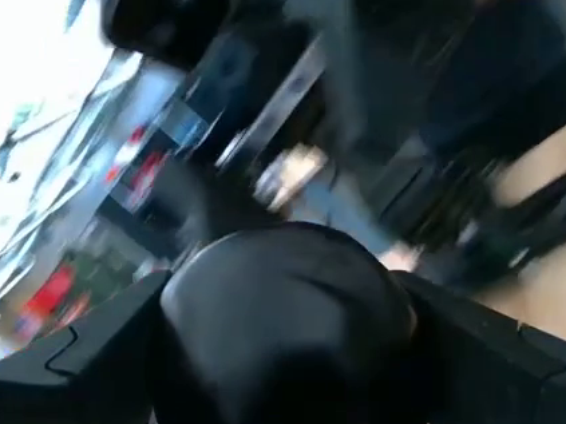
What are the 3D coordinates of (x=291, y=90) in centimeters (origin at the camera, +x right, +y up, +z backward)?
(0.3, 4.9, -17.7)

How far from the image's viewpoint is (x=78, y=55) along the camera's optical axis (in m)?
3.913

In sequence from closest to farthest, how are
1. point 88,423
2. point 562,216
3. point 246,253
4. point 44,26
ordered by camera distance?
point 88,423
point 246,253
point 562,216
point 44,26

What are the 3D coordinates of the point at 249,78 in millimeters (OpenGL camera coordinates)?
(-14, 55, -179)

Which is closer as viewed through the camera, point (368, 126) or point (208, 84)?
point (368, 126)

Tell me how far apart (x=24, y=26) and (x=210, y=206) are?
12.991ft

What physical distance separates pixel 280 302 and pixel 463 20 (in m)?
0.115

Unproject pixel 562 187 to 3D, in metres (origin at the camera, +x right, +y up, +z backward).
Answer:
(0.280, 0.024, -0.461)

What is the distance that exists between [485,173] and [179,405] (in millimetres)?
594

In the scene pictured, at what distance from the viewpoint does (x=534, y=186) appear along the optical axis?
0.523m

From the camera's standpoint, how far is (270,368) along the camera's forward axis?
0.241 ft

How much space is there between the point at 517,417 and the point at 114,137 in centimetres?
532.8

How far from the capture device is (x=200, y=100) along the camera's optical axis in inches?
7.43

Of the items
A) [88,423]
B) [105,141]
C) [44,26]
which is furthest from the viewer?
[105,141]

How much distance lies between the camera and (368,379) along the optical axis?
0.074m

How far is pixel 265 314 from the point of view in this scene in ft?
0.249

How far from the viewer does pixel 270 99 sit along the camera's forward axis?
18.1cm

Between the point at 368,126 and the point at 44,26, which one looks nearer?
the point at 368,126

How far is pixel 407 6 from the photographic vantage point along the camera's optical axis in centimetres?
13.4

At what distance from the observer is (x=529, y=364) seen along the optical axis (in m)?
0.064

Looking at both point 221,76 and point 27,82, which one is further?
point 27,82

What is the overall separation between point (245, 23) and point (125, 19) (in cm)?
4.8

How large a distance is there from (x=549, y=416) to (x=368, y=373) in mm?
25
